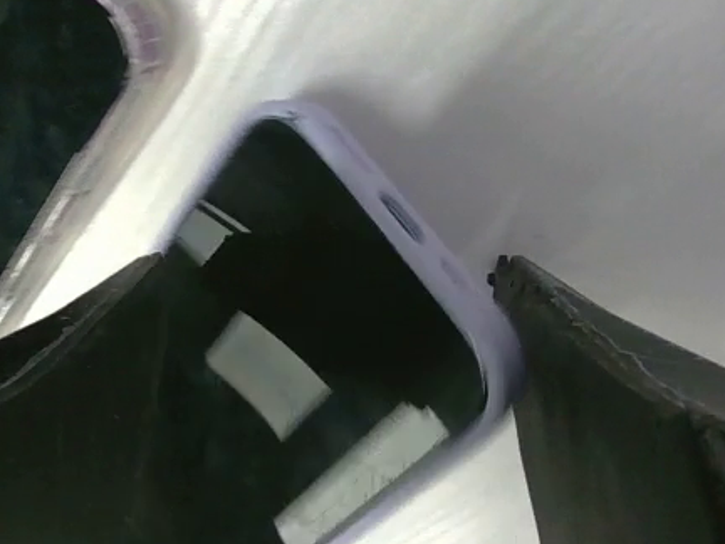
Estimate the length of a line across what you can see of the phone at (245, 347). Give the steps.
Physical size ≈ 6.9 cm
Edges: (167, 257), (388, 512)
Size in pixels = √((388 − 167)² + (512 − 257)²) = 337 px
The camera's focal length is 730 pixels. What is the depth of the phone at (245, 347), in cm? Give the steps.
Distance = focal length × physical size ÷ size in pixels = 730 × 6.9 ÷ 337 = 14.9 cm
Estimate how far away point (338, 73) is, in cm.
14.5
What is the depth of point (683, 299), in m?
0.141
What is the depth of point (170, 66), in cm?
15.5
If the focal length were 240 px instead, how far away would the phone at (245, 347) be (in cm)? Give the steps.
Distance = focal length × physical size ÷ size in pixels = 240 × 6.9 ÷ 337 = 4.9 cm
